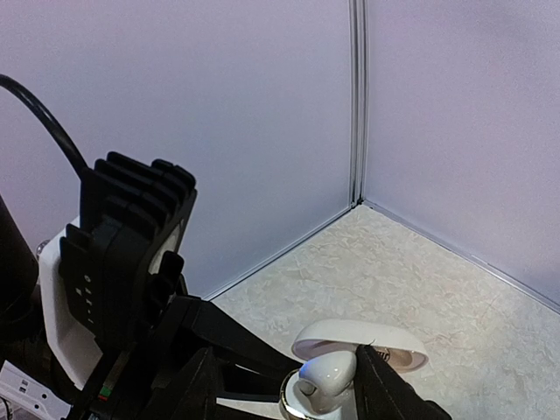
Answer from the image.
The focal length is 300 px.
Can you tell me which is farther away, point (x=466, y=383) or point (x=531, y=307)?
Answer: Point (x=531, y=307)
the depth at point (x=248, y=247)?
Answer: 65.0 cm
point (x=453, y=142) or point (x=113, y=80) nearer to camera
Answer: Point (x=113, y=80)
